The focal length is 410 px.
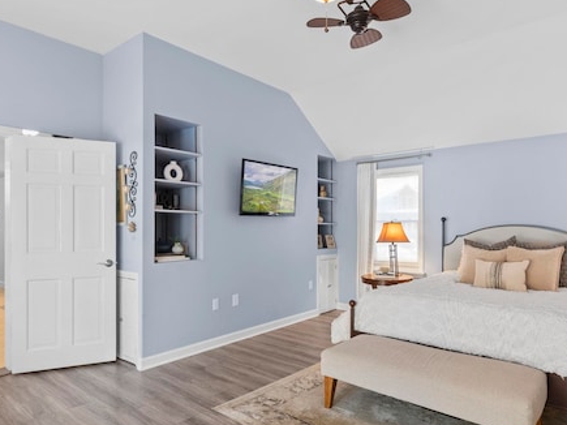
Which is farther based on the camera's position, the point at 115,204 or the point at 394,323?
the point at 115,204

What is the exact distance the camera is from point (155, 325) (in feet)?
12.6

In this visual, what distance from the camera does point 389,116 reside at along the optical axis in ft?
17.3

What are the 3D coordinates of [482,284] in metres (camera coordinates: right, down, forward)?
(1.85, 0.67, 3.84)

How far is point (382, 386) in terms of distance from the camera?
2.63 metres

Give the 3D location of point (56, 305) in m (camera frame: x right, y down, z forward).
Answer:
(-2.07, 0.85, 3.66)

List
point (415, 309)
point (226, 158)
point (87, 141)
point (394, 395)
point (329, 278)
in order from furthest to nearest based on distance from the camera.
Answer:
1. point (329, 278)
2. point (226, 158)
3. point (87, 141)
4. point (415, 309)
5. point (394, 395)

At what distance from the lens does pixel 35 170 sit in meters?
3.60

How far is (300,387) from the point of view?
10.8ft

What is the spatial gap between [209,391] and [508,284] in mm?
2778

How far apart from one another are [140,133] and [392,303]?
272 centimetres

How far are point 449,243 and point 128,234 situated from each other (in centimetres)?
388

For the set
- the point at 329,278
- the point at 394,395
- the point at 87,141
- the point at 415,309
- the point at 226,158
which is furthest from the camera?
the point at 329,278

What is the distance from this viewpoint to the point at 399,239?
539cm

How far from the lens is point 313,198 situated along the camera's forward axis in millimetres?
5874

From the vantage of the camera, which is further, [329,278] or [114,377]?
[329,278]

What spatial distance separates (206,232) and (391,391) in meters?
2.47

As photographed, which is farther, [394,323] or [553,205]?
[553,205]

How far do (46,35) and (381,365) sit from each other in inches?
161

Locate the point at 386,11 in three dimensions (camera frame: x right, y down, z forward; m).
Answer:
(0.71, -1.39, 2.86)

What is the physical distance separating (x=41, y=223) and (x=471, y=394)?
3.60 m

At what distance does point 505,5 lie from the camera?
3.34 m

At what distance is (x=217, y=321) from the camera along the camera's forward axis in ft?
14.5
